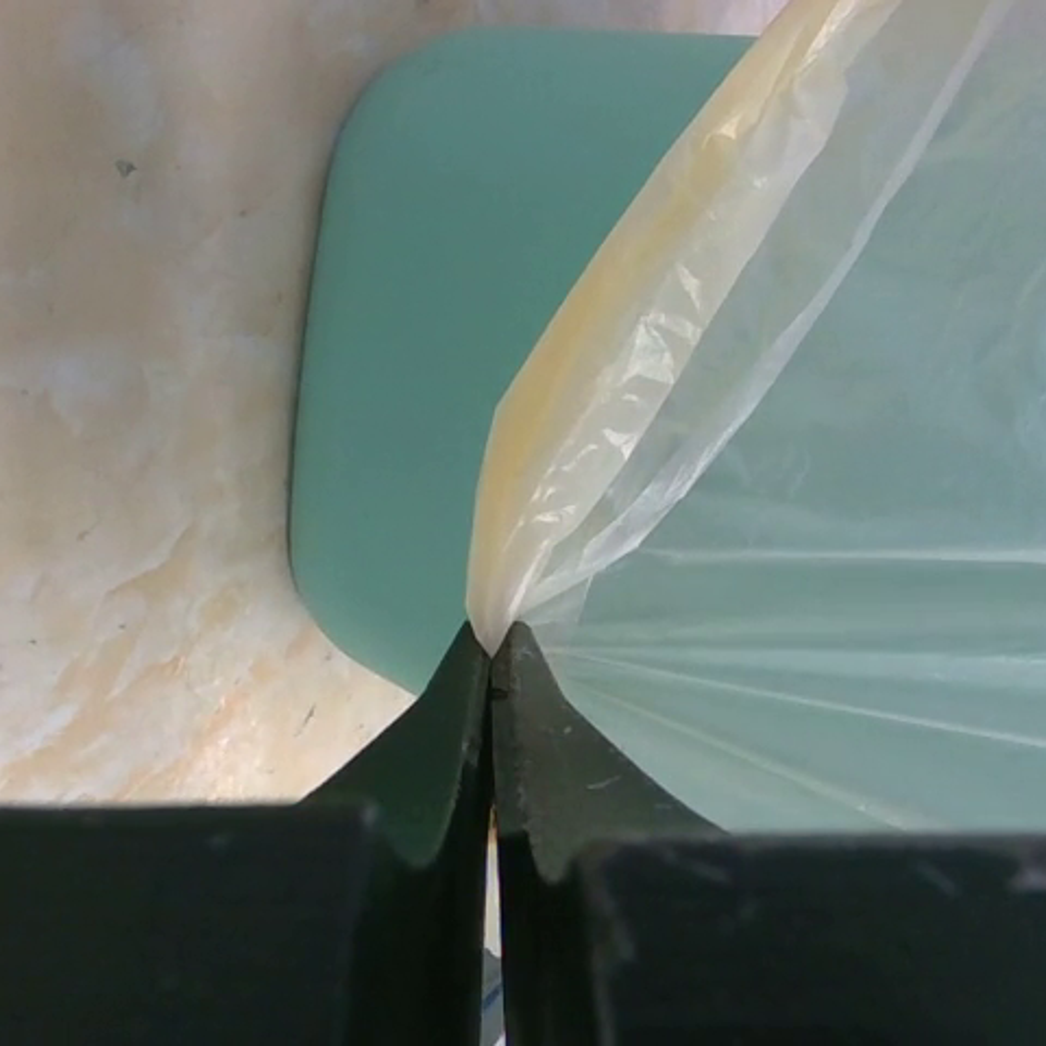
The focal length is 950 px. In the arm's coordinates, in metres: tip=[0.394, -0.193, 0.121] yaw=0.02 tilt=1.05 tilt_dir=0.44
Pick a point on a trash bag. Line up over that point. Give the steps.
Trash bag: pixel (938, 517)
Spot straight below the gripper: (76, 483)
Error right in the image ≈ 0.102 m
Error up in the image ≈ -0.008 m
Image right, in the arm's axes = (cos(yaw), sin(yaw)) = (cos(0.02), sin(0.02)) = (1.000, 0.020)
Image up, in the arm's axes = (-sin(yaw), cos(yaw)) = (-0.020, 1.000)
Move = error right × image right + error up × image up = 0.102 × (1.000, 0.020) + (-0.008) × (-0.020, 1.000) = (0.102, -0.006) m
Goal = tip + move = (0.394, -0.193) + (0.102, -0.006) = (0.496, -0.199) m
Distance to move = √(0.102² + (-0.006)²) = 0.102 m
Lined up before the move (within 0.02 m)? 0.102 ≥ 0.02, so no
